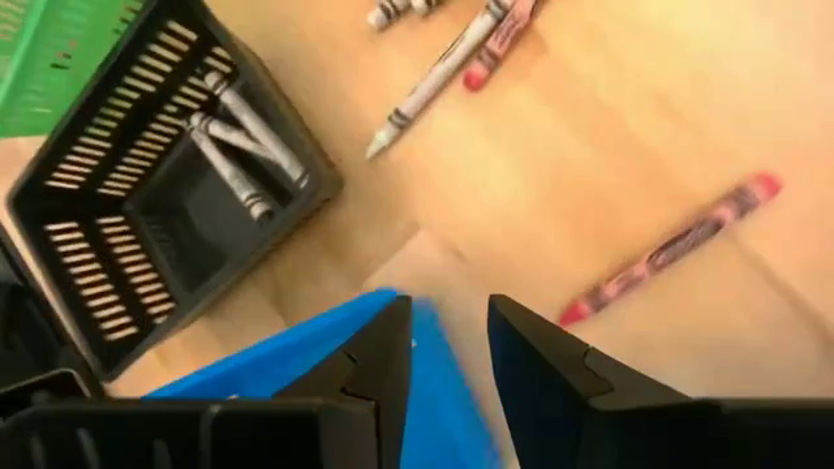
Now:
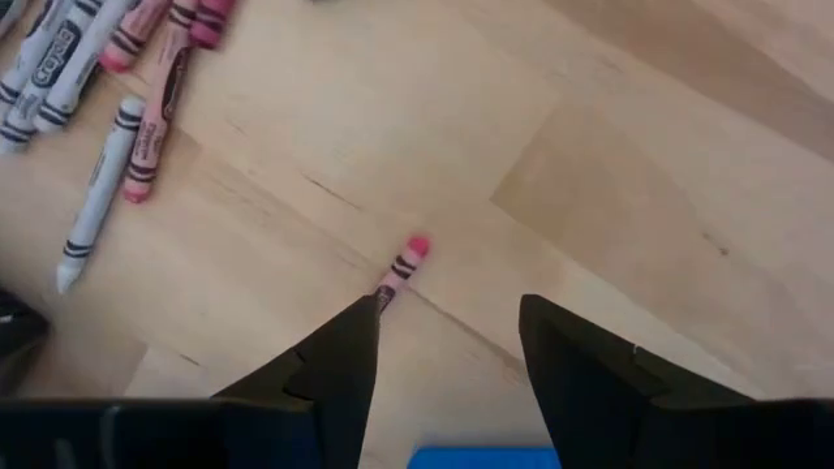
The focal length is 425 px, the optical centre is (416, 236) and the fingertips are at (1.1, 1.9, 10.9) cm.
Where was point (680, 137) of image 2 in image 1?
out of view
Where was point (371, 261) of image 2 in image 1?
[692, 189]
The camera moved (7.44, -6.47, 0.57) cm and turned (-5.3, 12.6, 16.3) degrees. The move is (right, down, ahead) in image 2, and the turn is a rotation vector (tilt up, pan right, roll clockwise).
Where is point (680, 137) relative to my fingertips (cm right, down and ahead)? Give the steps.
Match in image 1: out of view, so can't triangulate
Depth ≈ 14.5 cm
Right of the camera = (x − centre x) × depth ÷ focal length = (680 − 416) × 14.5 ÷ 425 = 9.0 cm
Down from the camera = (y − centre y) × depth ÷ focal length = (137 − 236) × 14.5 ÷ 425 = -3.4 cm
Offset = (right, down, depth) − fingertips = (9.0, -3.4, 14.5) − (1.1, 1.9, 10.9) = (7.9, -5.3, 3.6) cm
Would the fingertips close on that exact spot? no
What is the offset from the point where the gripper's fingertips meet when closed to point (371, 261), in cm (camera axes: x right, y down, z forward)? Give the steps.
Match in image 1: (692, 189)
Lens distortion: small
Corrected for the turn = (692, 189) rotated by (5.3, -12.6, -16.3) degrees = (553, 99)
Disparity in x = 553 − 371 = 182 px
Pixels from centre = 553 − 416 = 137 px
Depth = (focal length × move right − pixels from centre × move ahead) ÷ disparity = (425 × 7.44 − 137 × 0.57) ÷ 182 = (3162 − 78.09) ÷ 182 = 3083.91 ÷ 182 = 16.9 cm
Right of the camera = (x − centre x) × depth ÷ focal length = (371 − 416) × 16.9 ÷ 425 = -1.8 cm
Down from the camera = (y − centre y) × depth ÷ focal length = (261 − 236) × 16.9 ÷ 425 = 1.0 cm
Offset = (right, down, depth) − fingertips = (-1.8, 1.0, 16.9) − (1.1, 1.9, 10.9) = (-2.9, -0.9, 6.0) cm
Would the fingertips close on that exact spot? no
